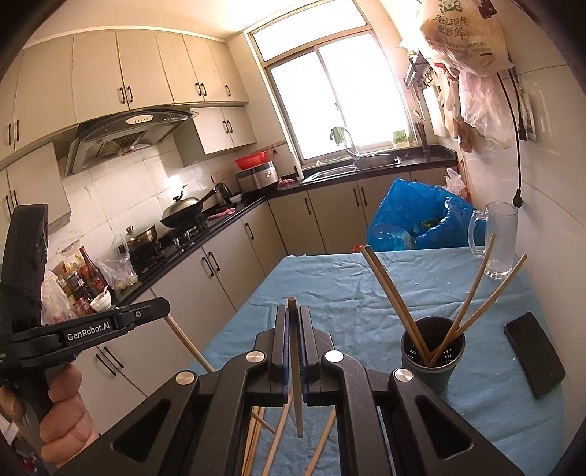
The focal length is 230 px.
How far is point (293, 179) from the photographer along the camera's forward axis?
1930mm

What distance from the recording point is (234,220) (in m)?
1.433

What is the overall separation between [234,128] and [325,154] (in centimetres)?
89.3

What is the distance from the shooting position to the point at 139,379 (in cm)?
75.8

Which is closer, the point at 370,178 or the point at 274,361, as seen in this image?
the point at 274,361

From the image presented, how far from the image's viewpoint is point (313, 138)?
1.974m

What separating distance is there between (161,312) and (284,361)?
5.52 inches

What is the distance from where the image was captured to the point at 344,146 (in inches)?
63.90

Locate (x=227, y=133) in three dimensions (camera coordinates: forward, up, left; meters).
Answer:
(1.727, 1.052, 0.541)

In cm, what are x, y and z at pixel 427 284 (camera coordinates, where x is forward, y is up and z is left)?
(41.6, -6.7, -30.0)

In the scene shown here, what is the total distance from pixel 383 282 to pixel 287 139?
2067mm

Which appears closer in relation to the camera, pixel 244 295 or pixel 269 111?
pixel 244 295

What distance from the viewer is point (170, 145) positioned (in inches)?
60.84

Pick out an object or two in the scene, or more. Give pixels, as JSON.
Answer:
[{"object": "glass mug", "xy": [498, 238]}, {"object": "black phone", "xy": [535, 359]}]

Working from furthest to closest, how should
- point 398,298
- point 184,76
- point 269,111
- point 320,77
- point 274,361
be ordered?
point 269,111 > point 320,77 > point 184,76 > point 398,298 > point 274,361

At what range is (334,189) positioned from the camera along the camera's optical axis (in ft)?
4.901

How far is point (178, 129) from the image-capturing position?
1.487 meters

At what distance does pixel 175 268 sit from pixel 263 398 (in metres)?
1.121
